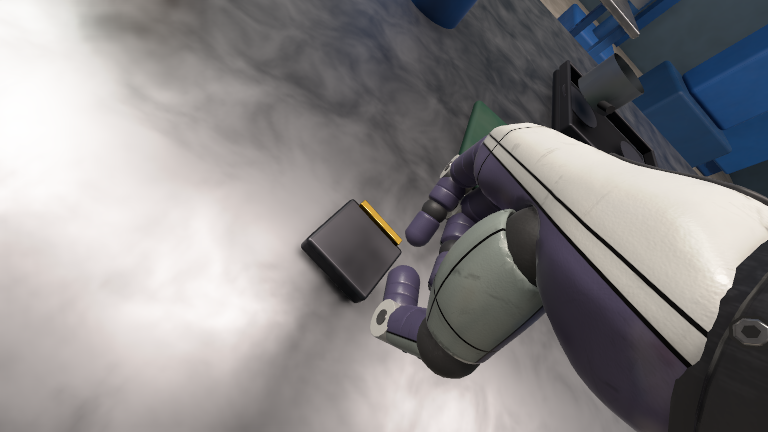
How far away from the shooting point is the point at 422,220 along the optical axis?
6.46 inches

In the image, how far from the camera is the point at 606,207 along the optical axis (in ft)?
0.199

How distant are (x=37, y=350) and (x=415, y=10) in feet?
1.562

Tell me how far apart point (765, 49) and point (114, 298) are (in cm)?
564.9

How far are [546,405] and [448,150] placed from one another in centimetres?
24.8

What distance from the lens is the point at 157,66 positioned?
0.203 metres

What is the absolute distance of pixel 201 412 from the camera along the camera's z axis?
0.487 feet

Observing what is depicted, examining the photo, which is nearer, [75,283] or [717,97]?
[75,283]

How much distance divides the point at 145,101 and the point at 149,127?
0.061ft

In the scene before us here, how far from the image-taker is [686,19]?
5.536 m

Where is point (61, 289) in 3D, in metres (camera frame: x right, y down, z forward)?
(-0.143, 0.032, 0.140)

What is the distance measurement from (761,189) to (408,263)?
988.8 centimetres

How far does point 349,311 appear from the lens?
0.206m

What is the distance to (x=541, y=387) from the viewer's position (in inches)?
10.64

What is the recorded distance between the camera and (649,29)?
5.799 meters

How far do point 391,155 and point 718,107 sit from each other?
5625mm

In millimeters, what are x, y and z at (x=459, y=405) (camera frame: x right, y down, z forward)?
(53, 133, 222)

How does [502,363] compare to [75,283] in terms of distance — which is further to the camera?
[502,363]

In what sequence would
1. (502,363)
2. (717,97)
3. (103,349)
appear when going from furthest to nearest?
1. (717,97)
2. (502,363)
3. (103,349)

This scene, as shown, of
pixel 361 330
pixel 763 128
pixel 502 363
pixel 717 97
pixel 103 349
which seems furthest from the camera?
pixel 763 128

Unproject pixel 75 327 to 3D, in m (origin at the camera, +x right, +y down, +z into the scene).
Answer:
(-0.134, 0.048, 0.138)

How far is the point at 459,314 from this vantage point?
87 millimetres

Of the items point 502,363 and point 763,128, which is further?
point 763,128
